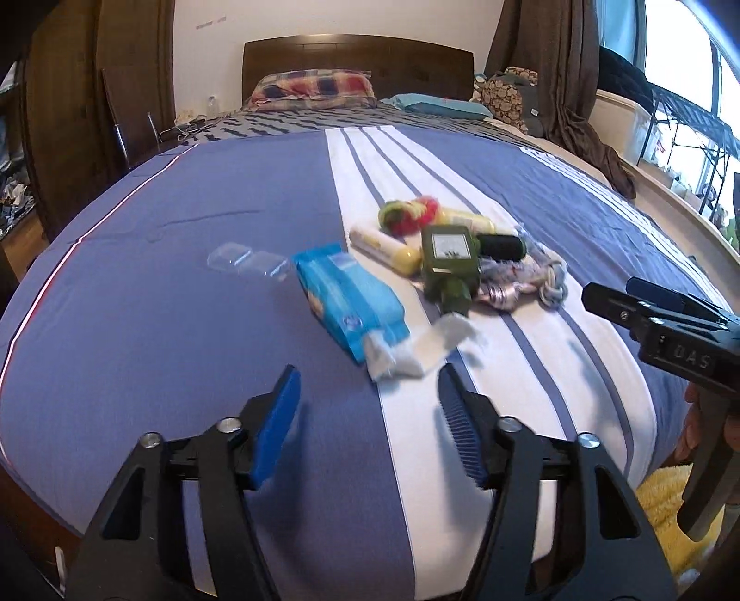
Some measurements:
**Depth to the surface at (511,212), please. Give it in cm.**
31.7 centimeters

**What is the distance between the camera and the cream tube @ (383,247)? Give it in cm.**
21.8 centimeters

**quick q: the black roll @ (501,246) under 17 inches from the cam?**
yes

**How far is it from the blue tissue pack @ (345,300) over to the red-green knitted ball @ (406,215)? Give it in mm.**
122 millimeters

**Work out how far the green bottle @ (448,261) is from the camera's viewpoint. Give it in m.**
0.189 meters

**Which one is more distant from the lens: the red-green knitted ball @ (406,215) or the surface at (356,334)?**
the red-green knitted ball @ (406,215)

